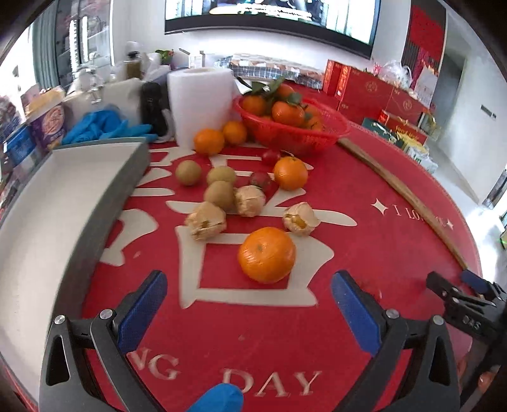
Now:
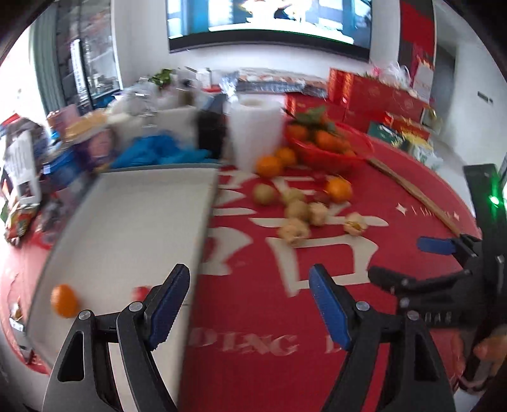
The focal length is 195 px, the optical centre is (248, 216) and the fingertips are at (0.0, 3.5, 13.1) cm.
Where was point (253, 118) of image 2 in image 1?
[193, 86]
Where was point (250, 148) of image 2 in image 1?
[190, 121]
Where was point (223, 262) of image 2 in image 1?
[121, 251]
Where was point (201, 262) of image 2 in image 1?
[104, 248]
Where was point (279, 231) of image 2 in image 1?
[187, 219]
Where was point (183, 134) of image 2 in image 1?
[127, 109]
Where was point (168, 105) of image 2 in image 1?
[115, 78]
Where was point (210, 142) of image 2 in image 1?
[153, 116]
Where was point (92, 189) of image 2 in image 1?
[40, 166]
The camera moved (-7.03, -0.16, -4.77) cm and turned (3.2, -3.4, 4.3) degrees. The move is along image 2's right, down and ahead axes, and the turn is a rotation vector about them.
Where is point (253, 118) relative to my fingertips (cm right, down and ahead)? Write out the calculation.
In image 1: (193, 86)
Lens distortion: too large to triangulate
Depth ~ 23.0 cm
Right of the camera ~ 0.7 cm
Down from the camera ~ -12.7 cm
From the fingertips = (right, down, depth) - fingertips = (0.7, -12.7, 23.0) - (0.0, 3.5, 13.1) = (0.7, -16.2, 9.9) cm
Would the fingertips close on that exact spot? no
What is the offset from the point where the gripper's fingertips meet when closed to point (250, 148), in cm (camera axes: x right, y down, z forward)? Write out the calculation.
In image 1: (190, 121)
Lens distortion: too large to triangulate
Depth ~ 26.3 cm
Right of the camera ~ 0.2 cm
Down from the camera ~ -9.5 cm
From the fingertips = (right, down, depth) - fingertips = (0.2, -9.5, 26.3) - (0.0, 3.5, 13.1) = (0.2, -13.0, 13.2) cm
Would the fingertips close on that exact spot? no
